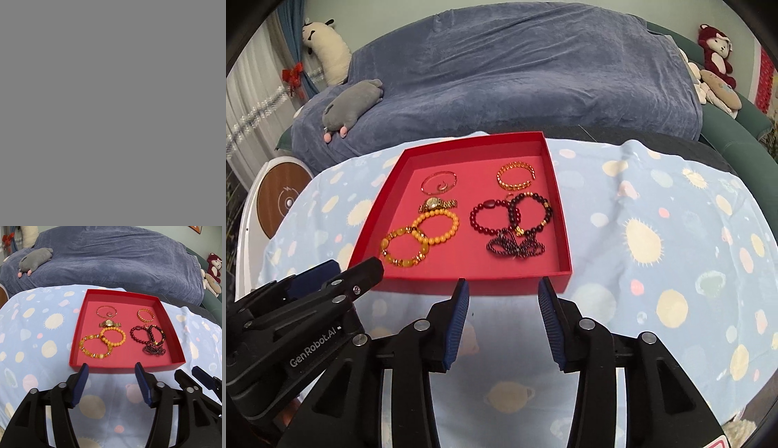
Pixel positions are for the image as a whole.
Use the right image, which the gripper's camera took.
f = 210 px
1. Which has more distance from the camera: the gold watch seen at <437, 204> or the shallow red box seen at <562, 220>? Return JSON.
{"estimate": "gold watch"}
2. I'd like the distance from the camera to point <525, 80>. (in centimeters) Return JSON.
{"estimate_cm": 76}
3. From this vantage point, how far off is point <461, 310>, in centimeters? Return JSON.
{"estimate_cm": 10}
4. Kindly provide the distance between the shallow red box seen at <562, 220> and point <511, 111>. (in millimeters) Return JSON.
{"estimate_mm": 709}
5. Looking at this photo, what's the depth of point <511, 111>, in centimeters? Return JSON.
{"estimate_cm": 74}
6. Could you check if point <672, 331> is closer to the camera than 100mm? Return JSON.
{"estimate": false}
